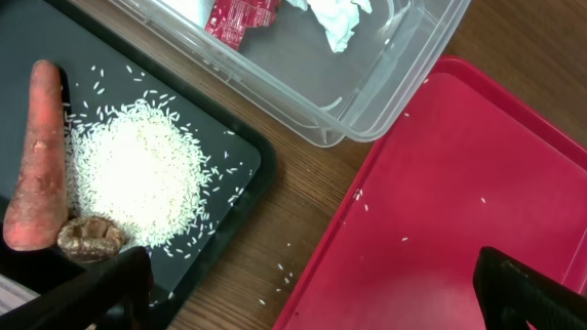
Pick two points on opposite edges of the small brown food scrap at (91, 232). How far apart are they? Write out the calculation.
Physical size ≈ 3.5 cm
Opposite edges: (91, 216), (91, 261)
Size in pixels = 261 - 216 = 45 px
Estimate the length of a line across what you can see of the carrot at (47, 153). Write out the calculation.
Physical size ≈ 12.4 cm
Opposite edges: (29, 250), (60, 88)
Size in pixels = sqrt((60 - 29)^2 + (250 - 88)^2) = 165 px
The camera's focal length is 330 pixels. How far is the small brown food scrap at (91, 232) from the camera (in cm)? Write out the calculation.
Depth = focal length * physical size / size in pixels = 330 * 3.5 / 45 = 25.7 cm
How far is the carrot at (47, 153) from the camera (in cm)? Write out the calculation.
Depth = focal length * physical size / size in pixels = 330 * 12.4 / 165 = 24.8 cm
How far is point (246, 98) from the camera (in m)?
0.305
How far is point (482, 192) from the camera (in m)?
0.358
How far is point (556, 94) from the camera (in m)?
0.383
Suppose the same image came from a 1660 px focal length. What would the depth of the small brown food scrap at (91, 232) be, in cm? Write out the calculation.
Depth = focal length * physical size / size in pixels = 1660 * 3.5 / 45 = 129.1 cm
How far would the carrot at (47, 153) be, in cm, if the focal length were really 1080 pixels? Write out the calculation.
Depth = focal length * physical size / size in pixels = 1080 * 12.4 / 165 = 81.2 cm
